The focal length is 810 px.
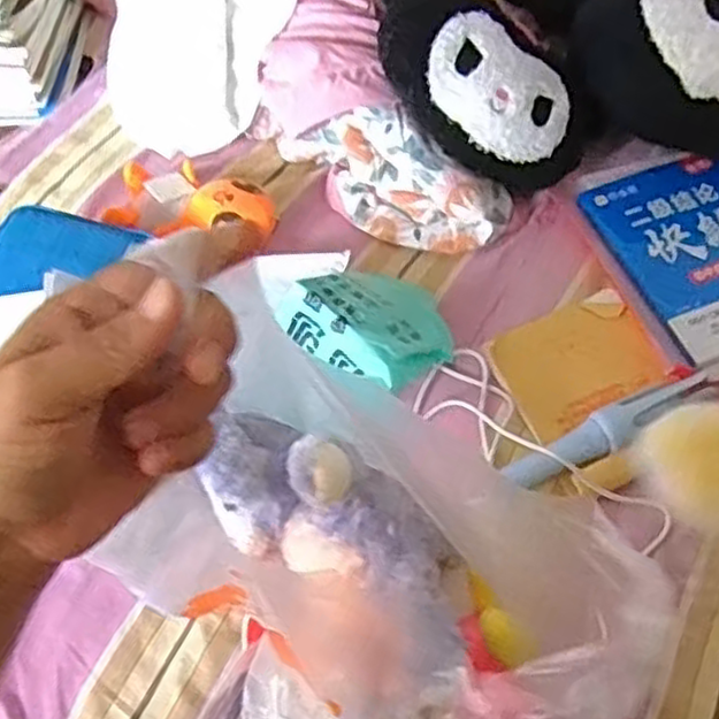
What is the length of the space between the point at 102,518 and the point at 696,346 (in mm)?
814

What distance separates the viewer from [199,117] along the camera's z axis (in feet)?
3.696

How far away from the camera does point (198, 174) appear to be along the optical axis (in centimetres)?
109.2

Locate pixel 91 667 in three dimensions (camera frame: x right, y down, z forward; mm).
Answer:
(-262, 303, 800)

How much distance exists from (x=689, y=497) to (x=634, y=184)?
2.443 ft

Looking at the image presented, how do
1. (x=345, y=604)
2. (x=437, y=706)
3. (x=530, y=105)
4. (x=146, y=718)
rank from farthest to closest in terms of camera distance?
1. (x=530, y=105)
2. (x=146, y=718)
3. (x=345, y=604)
4. (x=437, y=706)

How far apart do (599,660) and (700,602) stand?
486 millimetres

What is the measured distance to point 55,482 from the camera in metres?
0.281

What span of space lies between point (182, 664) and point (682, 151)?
0.919 metres

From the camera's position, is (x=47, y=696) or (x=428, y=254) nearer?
(x=47, y=696)

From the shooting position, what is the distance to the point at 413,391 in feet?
3.023

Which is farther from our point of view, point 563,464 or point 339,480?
point 563,464

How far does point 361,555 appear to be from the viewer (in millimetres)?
532

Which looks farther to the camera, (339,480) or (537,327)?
(537,327)

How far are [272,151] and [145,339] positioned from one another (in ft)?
3.041

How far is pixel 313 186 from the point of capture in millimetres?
1089

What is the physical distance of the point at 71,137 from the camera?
1168 millimetres

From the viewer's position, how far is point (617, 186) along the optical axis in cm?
108.1

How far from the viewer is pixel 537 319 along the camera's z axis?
38.81 inches

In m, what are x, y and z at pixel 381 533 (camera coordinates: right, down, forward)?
(0.015, 0.114, 0.527)

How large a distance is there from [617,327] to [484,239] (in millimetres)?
196

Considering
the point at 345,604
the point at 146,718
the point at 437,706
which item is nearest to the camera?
the point at 437,706

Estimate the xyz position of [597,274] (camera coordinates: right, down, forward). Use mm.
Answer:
(301, -107, 1008)
